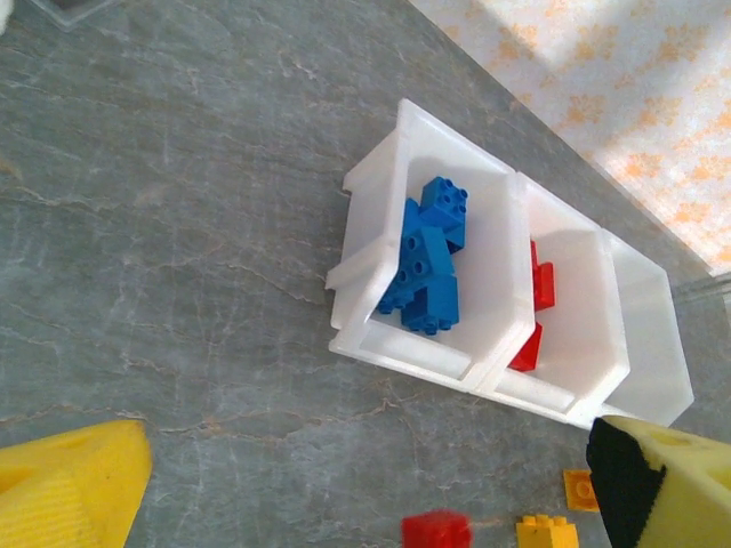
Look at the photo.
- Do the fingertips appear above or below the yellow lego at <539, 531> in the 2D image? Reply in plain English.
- The fingertips appear above the yellow lego at <539, 531> in the 2D image.
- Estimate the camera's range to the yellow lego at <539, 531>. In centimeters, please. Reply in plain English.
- The depth is 33 centimetres.
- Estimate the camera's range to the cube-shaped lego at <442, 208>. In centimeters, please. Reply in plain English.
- The depth is 35 centimetres.
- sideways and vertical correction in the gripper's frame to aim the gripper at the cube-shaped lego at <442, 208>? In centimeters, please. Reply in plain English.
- To center the cube-shaped lego at <442, 208> on the tool axis, the gripper moves 6 centimetres to the right and 3 centimetres down.
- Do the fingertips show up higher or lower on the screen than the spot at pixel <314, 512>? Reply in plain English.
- In the picture, the fingertips appear higher than the spot at pixel <314, 512>.
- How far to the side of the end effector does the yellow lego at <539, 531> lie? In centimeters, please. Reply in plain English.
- I'd say 13 centimetres to the right.
